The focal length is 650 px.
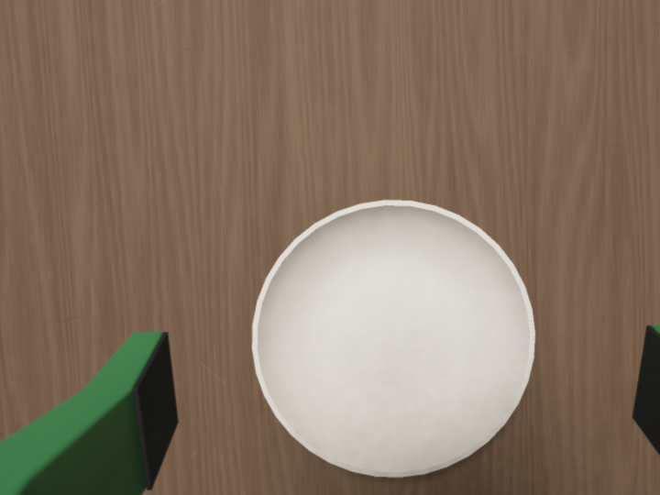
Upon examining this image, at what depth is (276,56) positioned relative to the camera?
403mm

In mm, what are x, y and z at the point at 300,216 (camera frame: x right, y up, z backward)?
(-19, 19, -413)

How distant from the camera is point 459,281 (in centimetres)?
40.6

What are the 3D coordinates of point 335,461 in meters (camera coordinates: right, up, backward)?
(0.004, -0.128, -0.390)

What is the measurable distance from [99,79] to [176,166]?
7.2 cm

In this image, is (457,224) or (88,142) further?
(88,142)

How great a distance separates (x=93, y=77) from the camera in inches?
16.03

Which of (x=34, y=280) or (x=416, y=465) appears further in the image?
(x=34, y=280)

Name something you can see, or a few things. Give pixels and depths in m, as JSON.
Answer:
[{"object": "bowl", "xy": [393, 338], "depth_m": 0.415}]

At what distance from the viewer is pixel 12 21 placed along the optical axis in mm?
405

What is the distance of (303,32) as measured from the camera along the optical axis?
0.402 meters

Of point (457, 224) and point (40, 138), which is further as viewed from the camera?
point (40, 138)

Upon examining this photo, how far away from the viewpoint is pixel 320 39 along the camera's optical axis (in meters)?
0.402

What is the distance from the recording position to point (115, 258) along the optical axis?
1.371 feet

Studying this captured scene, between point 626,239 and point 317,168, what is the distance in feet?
0.652

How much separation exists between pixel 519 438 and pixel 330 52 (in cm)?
27.4

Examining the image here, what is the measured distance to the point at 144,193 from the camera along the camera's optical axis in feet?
1.356

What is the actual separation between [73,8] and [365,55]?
0.598ft
